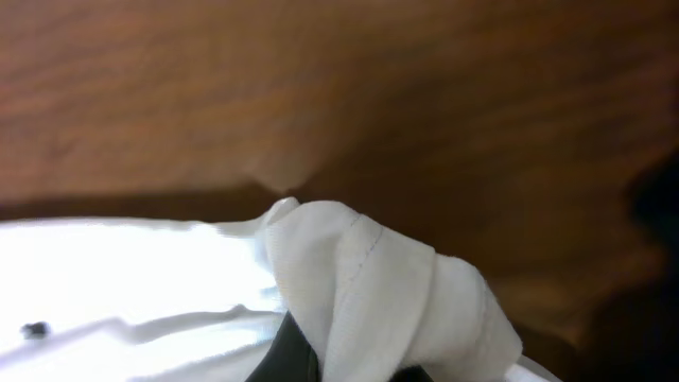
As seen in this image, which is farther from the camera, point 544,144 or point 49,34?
point 49,34

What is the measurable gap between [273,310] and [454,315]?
0.174ft

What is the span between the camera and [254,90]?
105 millimetres

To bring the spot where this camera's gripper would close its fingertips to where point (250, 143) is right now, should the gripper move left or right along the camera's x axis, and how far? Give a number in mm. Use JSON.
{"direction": "left", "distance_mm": 26}

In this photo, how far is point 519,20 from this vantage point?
9.3cm

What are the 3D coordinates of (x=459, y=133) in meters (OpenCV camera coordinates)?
(0.035, -0.016, 0.097)

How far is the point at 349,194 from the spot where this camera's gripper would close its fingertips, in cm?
3.5

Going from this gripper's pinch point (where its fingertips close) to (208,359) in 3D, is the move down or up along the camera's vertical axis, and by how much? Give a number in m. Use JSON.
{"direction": "down", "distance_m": 0.020}

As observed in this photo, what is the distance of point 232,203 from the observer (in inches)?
4.28

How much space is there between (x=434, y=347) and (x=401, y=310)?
0.012 meters

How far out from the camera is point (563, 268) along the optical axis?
9.5cm

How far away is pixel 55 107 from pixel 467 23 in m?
0.135

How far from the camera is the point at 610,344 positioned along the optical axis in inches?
3.72

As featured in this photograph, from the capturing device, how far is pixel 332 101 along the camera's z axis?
0.334ft

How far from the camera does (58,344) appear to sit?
11.8cm

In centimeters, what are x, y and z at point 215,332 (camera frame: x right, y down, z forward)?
(-3.8, 4.6, 10.9)

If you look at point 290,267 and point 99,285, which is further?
point 99,285

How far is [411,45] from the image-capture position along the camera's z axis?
0.320ft

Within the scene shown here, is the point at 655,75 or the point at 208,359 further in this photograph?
the point at 208,359

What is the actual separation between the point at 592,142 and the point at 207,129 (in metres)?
0.111

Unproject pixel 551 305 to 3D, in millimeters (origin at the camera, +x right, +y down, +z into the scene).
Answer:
(60, 33, 96)

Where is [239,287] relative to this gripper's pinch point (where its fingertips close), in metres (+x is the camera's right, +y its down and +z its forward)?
(-0.030, -0.005, 0.011)

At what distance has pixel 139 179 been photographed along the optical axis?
0.113m

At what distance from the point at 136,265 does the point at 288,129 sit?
6.6 cm
